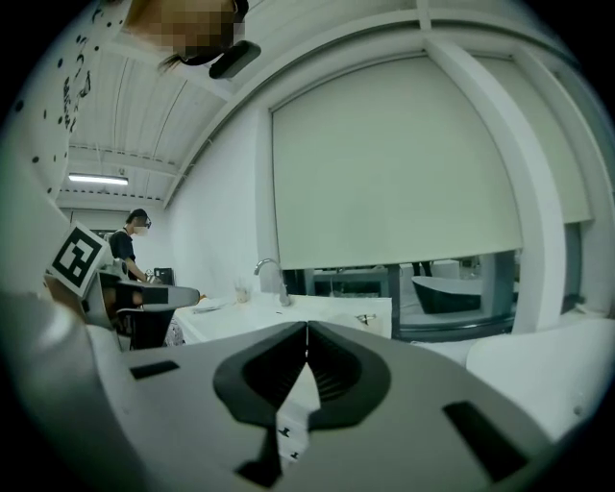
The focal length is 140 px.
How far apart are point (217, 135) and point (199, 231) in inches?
49.47

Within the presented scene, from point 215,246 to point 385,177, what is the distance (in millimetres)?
1458

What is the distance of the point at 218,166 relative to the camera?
1.271m

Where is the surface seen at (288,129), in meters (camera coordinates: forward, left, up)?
(1.033, 0.177, 1.009)

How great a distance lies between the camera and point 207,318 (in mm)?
626

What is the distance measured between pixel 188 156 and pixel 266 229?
2.024 metres

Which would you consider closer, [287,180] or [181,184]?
[287,180]

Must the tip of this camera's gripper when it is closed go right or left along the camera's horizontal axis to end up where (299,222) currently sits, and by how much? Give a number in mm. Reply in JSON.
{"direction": "left", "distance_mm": 62}

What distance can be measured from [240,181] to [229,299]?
35.45 inches

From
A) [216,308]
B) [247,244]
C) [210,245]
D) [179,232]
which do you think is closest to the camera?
[216,308]

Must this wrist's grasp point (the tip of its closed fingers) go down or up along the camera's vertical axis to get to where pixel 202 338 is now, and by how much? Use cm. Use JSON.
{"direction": "down", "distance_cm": 24.8}

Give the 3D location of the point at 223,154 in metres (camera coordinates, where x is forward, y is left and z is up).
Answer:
(1.241, 0.907, 0.978)

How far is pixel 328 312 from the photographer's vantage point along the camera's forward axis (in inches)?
23.53

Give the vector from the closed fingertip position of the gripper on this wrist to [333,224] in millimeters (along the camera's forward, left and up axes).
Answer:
(753, -155, 189)

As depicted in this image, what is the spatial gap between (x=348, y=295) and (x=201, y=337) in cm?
96.0

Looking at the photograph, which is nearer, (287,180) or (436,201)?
(436,201)

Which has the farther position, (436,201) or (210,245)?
(210,245)

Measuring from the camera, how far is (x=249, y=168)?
3.270ft

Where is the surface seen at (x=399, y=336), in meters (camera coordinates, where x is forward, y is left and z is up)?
(0.754, -0.578, -0.579)

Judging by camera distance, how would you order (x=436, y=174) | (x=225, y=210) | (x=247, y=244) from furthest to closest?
(x=225, y=210) → (x=247, y=244) → (x=436, y=174)

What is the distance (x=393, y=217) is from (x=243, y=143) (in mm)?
1336

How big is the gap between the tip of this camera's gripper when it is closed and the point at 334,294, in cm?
100.3

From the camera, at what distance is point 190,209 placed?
5.456 ft

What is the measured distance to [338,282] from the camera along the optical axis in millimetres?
1422

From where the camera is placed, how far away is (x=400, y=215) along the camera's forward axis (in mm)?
673

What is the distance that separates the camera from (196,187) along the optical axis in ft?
5.216

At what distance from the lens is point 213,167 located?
133.7 centimetres
